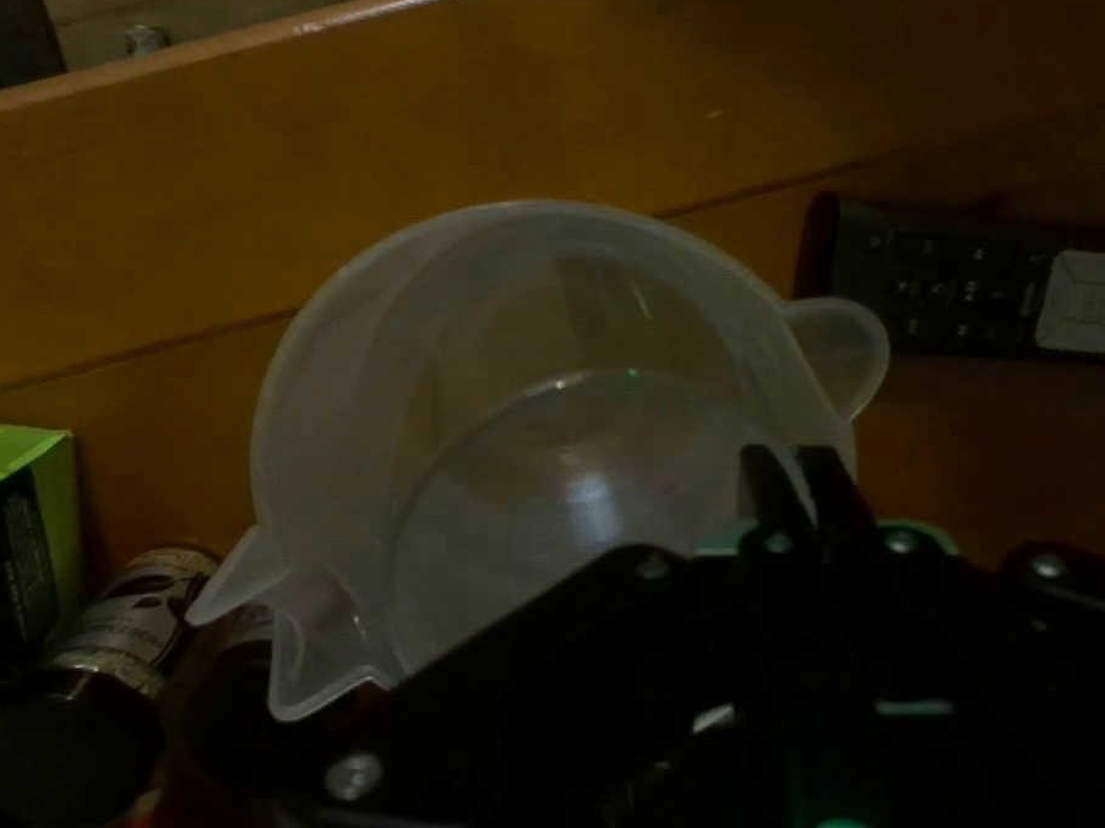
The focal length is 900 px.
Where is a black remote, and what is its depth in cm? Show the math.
Location: (1078, 295)
Opposite edges: (1060, 359), (1073, 227)
Apparent size = √((1073 − 1060)² + (359 − 227)²) = 133 px
Actual size ≈ 4.4 cm
Distance from the camera = focal length × actual size / apparent size = 900 × 4.4 / 133 = 29.8 cm
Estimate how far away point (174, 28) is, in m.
1.050
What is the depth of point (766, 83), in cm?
29.2
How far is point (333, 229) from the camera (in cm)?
29.3
